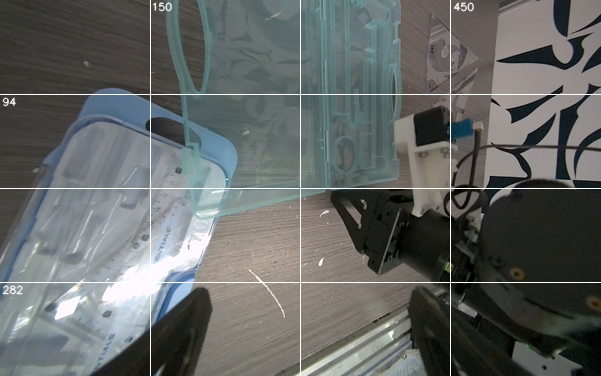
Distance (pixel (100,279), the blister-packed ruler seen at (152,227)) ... 4 cm
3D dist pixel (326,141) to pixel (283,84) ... 8 cm
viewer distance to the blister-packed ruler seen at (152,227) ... 15 cm
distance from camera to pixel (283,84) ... 23 cm
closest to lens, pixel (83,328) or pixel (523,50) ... pixel (83,328)
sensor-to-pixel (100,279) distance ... 14 cm
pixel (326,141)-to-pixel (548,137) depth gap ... 27 cm
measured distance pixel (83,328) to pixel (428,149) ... 28 cm
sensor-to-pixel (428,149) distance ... 19 cm
